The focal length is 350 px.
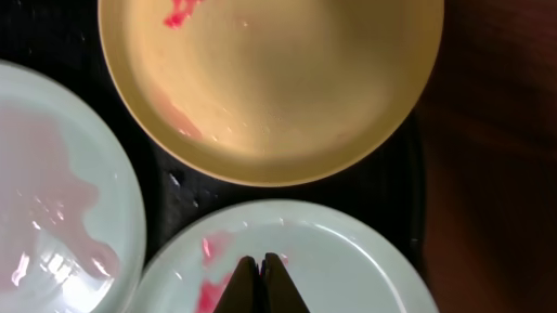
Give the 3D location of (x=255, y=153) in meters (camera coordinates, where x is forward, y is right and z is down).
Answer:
(0.209, -0.014, -0.002)

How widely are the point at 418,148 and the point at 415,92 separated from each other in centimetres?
5.9

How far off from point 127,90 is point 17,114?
0.07 m

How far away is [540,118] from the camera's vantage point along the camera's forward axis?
263 mm

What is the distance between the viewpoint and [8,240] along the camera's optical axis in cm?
19.5

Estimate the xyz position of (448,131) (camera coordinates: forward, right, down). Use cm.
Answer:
(25.0, 11.6, -1.7)

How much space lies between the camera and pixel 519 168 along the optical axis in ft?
0.85

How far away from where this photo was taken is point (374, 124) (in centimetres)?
20.2

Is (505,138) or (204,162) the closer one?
(204,162)

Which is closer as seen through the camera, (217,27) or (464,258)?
(217,27)

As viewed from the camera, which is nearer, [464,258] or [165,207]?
[165,207]

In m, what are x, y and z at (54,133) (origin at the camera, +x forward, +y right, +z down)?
(0.197, -0.132, -0.013)

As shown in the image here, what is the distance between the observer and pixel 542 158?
0.26 meters

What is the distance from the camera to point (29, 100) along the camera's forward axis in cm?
19.2

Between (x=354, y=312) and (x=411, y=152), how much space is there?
0.353 feet

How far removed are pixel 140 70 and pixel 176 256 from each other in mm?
109

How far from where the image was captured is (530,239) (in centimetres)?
26.4

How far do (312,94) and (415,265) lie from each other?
137 mm

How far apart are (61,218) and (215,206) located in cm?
9.2

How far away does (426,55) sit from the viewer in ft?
0.62

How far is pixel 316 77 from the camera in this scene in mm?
201
